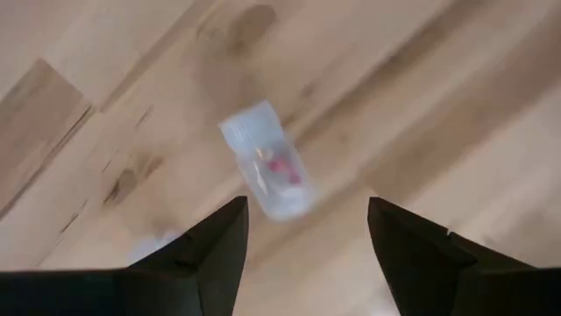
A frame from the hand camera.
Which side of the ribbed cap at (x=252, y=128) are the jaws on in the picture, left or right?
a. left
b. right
b
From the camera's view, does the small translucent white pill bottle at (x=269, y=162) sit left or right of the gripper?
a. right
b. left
b
